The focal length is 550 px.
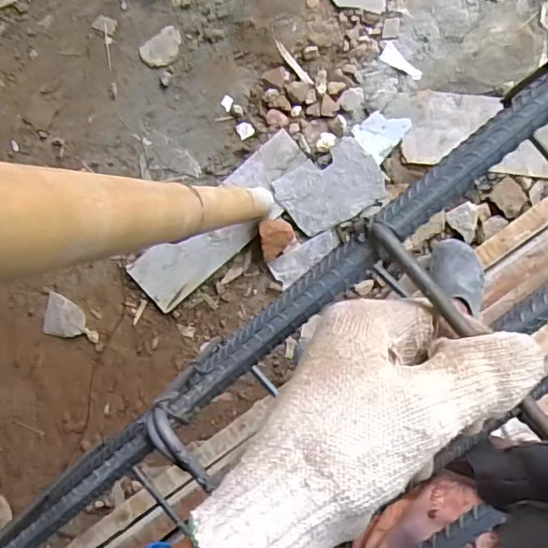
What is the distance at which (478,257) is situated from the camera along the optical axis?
1.206 metres

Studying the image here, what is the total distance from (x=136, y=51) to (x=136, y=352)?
0.758 meters

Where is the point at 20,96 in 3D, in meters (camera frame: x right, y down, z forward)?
(-0.641, -0.449, 1.386)

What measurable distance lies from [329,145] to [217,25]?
393 mm

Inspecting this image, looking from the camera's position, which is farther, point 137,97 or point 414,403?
point 137,97

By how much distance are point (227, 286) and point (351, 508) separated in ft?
3.928

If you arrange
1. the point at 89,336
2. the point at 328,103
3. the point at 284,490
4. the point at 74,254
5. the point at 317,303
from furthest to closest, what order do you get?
the point at 89,336 → the point at 328,103 → the point at 74,254 → the point at 317,303 → the point at 284,490

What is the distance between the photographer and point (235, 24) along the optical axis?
1.285 meters

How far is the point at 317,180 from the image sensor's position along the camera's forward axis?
129.6 centimetres

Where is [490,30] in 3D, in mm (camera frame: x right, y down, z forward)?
(472, -530, 1192)

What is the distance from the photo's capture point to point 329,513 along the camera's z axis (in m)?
0.211

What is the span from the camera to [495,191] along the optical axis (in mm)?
1262

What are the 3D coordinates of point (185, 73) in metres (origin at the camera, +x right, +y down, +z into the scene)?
(-0.216, -0.488, 1.333)

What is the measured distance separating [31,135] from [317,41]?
75.5 centimetres

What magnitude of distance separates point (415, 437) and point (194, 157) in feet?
4.026

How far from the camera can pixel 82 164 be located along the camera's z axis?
1.384m

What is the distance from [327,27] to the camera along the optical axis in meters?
1.259

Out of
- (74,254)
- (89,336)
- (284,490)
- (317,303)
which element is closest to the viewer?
(284,490)

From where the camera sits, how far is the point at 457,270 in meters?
1.220

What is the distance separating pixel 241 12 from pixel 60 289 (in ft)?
2.714

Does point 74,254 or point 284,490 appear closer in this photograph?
point 284,490

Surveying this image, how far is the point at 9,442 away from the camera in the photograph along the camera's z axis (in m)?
1.530

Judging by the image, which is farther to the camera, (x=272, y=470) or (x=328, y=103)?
(x=328, y=103)
